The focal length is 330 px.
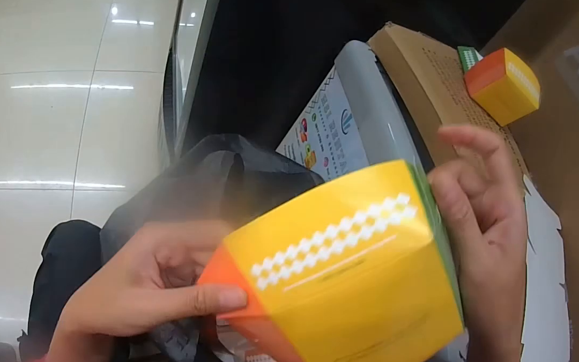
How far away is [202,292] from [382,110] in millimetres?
375

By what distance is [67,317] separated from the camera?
16.8cm

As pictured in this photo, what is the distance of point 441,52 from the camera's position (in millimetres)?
516

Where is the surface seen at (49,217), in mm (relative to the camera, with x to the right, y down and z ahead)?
(-789, 110, 888)

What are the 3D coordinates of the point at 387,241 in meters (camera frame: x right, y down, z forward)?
(0.043, 0.025, 0.139)

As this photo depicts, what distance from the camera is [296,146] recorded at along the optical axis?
26.21 inches

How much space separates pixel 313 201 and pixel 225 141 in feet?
1.375

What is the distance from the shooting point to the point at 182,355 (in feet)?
0.879

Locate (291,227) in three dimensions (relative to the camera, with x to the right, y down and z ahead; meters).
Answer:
(0.001, 0.022, 0.161)

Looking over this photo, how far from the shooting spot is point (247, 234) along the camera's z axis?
17.0cm

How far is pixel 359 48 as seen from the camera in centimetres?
50.2

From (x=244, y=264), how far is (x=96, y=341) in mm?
131

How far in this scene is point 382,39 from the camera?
0.483 meters

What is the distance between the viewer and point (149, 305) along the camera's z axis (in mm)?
161

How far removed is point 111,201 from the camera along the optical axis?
1.020 meters
